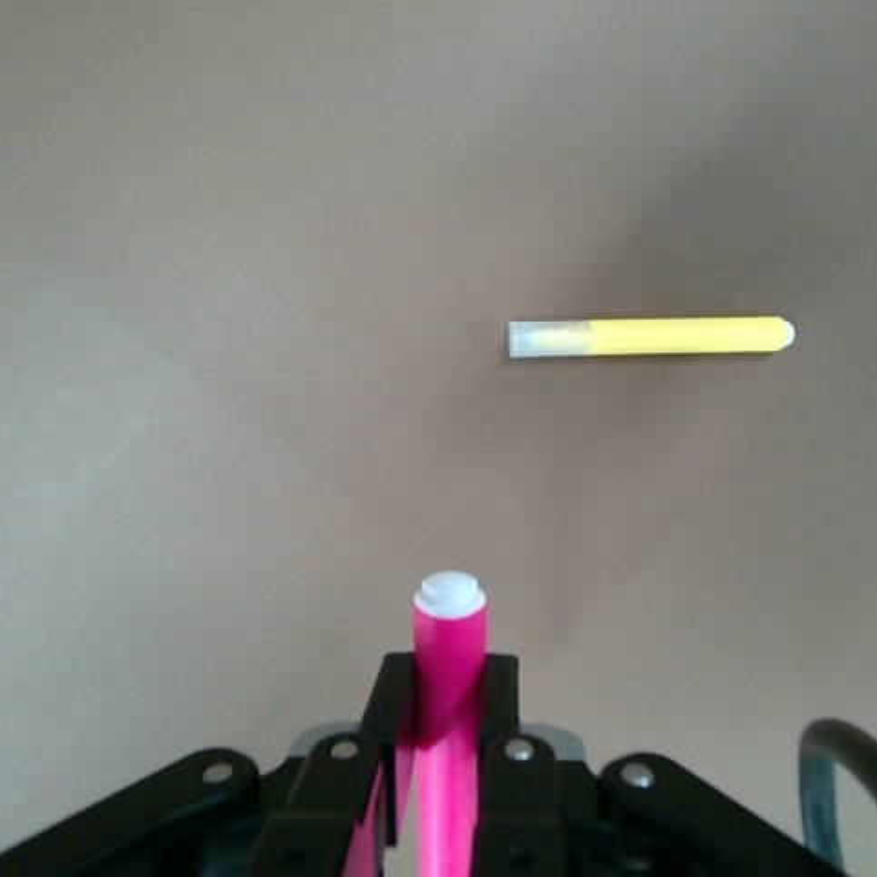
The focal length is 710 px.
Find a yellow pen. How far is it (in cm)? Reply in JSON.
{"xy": [649, 338], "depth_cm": 31.7}
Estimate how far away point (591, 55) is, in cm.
29.2
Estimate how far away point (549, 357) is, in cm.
32.1
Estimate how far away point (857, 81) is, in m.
0.311
